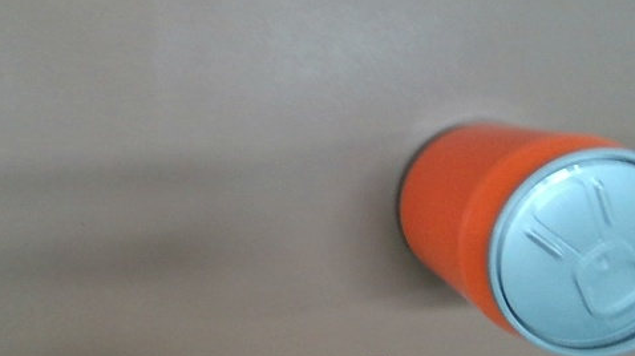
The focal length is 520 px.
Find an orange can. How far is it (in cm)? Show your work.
Location: (542, 225)
Edges: (524, 335), (549, 132)
Size in pixels = √((549 - 524)² + (335 - 132)²) = 205 px
Actual size ≈ 16.4 cm
Distance = focal length × actual size / size in pixels = 520 × 16.4 / 205 = 41.6 cm
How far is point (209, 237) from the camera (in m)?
0.59
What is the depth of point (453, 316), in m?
0.61
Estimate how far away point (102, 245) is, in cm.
59.0
